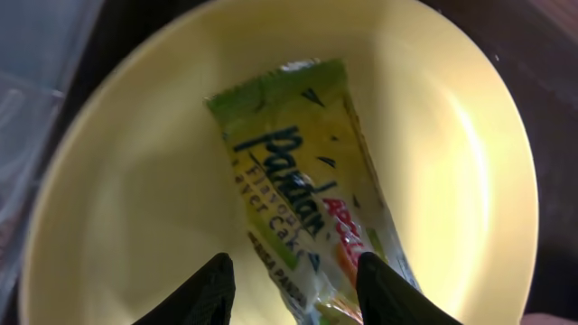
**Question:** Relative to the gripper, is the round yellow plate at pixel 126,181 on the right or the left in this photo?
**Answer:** left

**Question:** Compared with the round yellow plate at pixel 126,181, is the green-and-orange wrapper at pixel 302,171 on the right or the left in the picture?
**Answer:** right

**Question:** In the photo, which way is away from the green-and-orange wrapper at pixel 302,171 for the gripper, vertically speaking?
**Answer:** down

